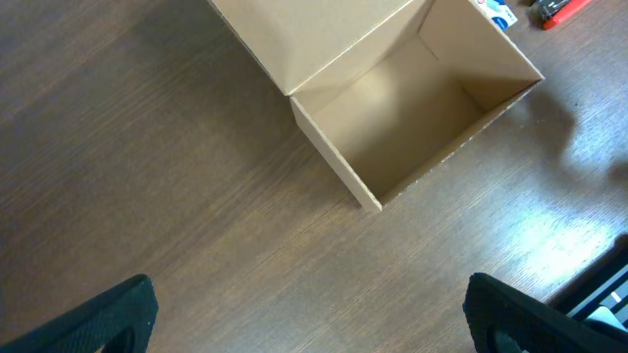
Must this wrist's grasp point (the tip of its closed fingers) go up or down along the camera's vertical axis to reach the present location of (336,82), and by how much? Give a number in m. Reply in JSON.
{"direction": "up", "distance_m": 0.136}

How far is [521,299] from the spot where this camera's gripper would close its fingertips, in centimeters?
5.4

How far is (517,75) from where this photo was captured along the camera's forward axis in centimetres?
30.4

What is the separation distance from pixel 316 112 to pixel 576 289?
38.0 cm

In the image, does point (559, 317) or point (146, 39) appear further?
point (146, 39)

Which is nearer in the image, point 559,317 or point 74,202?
point 559,317

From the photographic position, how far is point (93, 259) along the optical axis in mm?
384

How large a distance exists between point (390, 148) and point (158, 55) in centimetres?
31.0

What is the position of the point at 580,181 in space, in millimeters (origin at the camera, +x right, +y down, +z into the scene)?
(324, 6, 385)

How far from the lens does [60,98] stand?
39.3cm

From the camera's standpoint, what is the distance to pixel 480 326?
8.9 cm

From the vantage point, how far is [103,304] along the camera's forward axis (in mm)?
73

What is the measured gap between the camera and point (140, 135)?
0.39 metres

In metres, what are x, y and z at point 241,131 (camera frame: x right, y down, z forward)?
(-0.090, -0.056, 0.390)

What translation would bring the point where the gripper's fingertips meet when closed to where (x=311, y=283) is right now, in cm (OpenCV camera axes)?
(-0.3, 9.4, 28.6)

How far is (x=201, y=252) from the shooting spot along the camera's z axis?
0.38 m

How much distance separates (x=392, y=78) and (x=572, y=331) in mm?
367

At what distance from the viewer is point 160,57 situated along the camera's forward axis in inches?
15.55

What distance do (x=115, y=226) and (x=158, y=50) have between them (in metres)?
0.22

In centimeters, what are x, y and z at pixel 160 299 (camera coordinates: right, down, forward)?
(-18.6, 14.7, 38.1)

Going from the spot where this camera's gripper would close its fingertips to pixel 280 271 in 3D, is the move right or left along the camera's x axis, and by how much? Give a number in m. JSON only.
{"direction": "left", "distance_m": 0.041}

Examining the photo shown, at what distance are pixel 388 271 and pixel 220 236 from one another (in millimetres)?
206

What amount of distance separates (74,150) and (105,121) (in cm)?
5.3

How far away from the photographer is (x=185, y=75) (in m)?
0.39
